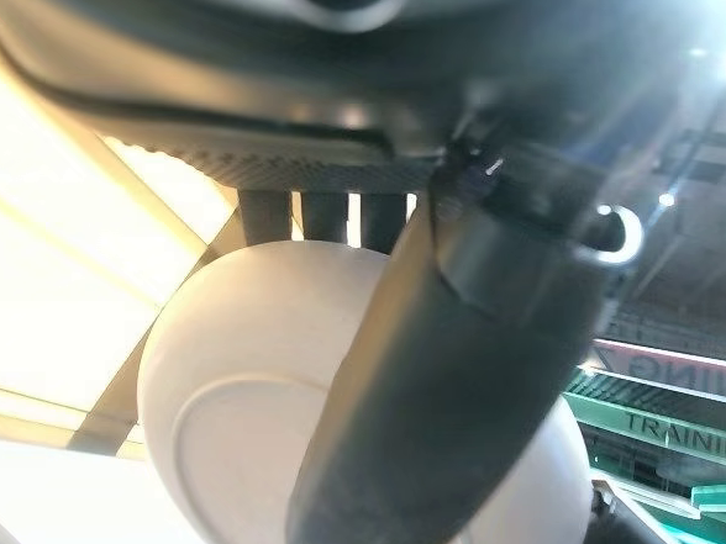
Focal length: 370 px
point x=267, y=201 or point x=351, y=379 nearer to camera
point x=351, y=379
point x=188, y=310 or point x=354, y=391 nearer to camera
point x=354, y=391
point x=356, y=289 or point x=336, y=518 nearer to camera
point x=336, y=518
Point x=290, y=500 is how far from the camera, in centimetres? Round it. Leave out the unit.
9
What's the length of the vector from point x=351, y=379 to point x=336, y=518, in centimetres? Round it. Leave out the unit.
3
